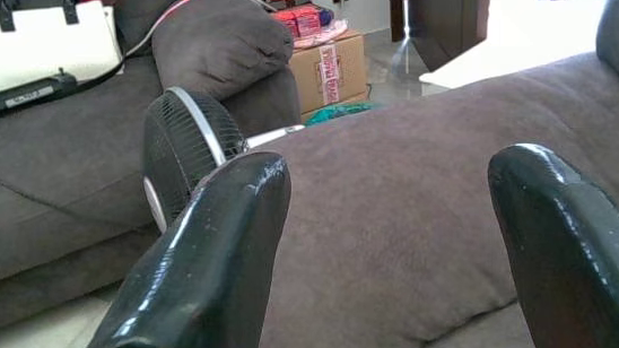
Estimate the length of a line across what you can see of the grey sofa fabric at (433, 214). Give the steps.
Actual span ≈ 24.6 cm
Edge pixels: (380, 111), (485, 312)
Span in pixels = √((485 − 380)² + (312 − 111)²) = 227 px
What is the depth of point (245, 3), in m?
1.027
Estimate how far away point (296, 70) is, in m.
1.175
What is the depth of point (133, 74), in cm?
108.5
